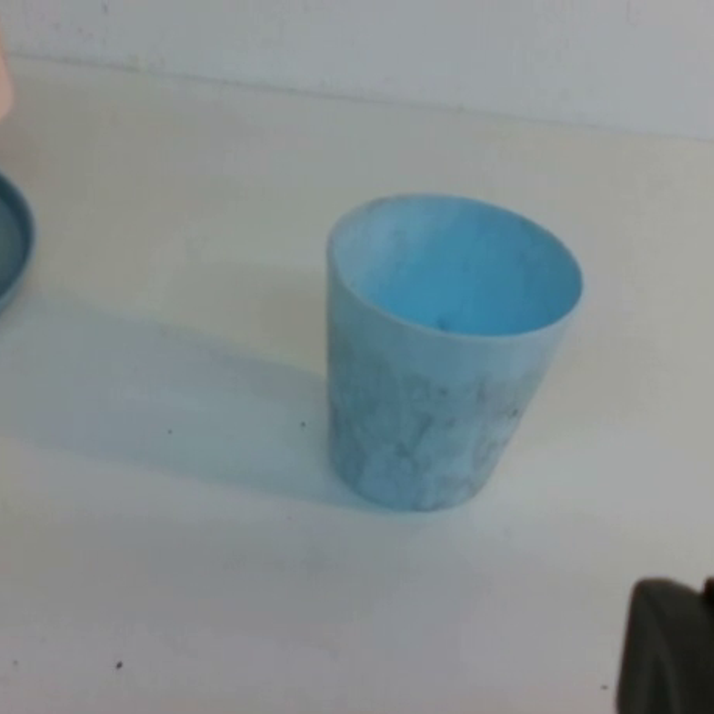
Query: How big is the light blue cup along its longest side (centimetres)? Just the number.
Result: 10.4
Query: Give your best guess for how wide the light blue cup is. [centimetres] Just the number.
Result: 6.8
